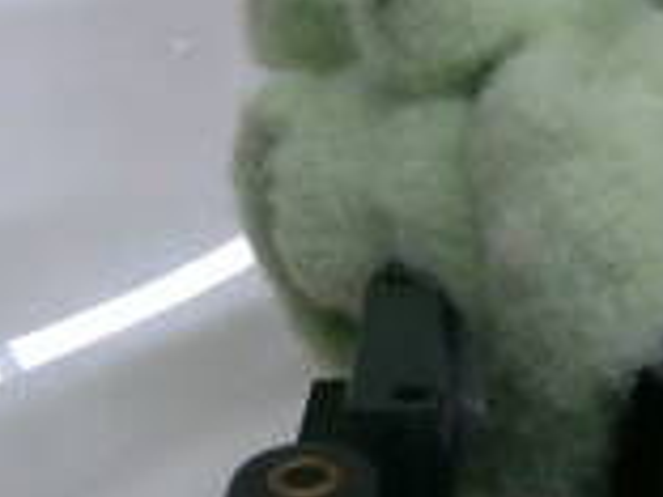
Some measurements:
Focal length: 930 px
(1) please estimate depth for the spot at pixel (418, 108)
(in mm)
Solution: 94
(2) Find the depth of the plush toy located at (554, 155). (in mm)
Solution: 79
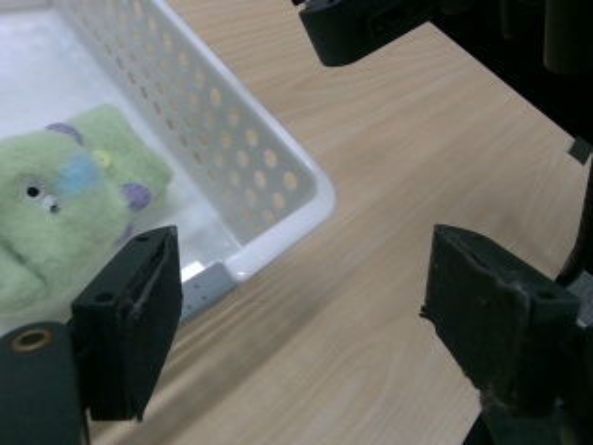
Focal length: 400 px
(3) please estimate depth for the toy located at (21, 223)
(in mm)
Solution: 157
(4) Find the depth of the spot at pixel (73, 65). (in mm)
Solution: 273
